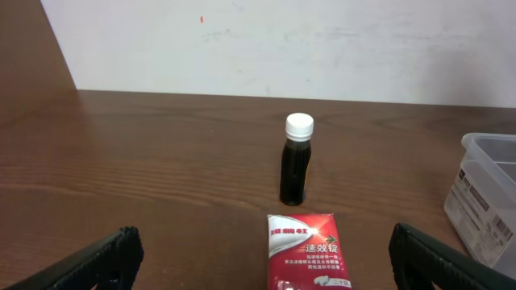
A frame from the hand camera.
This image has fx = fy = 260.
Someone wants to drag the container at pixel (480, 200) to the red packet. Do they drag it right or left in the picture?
left
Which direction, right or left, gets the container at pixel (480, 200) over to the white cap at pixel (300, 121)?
left
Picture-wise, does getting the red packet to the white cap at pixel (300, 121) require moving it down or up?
up
